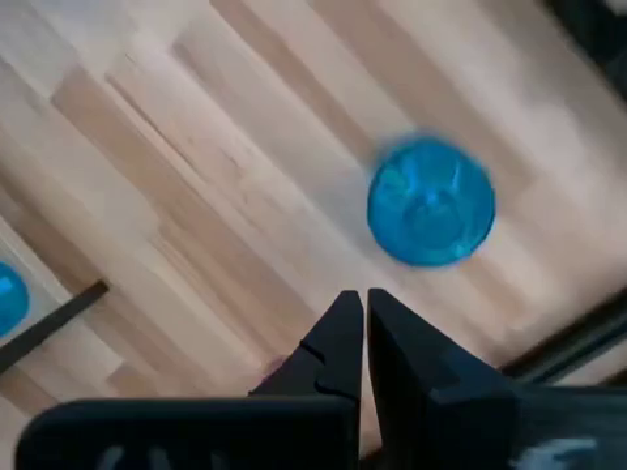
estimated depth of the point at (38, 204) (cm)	33.9
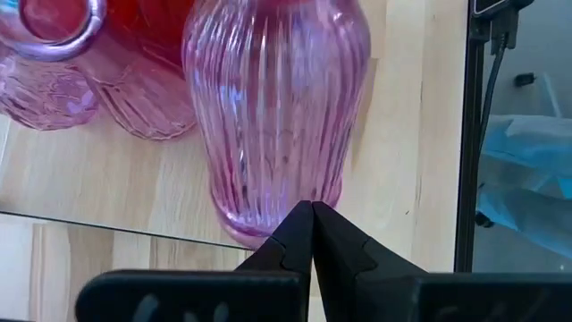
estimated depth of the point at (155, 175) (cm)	22.6
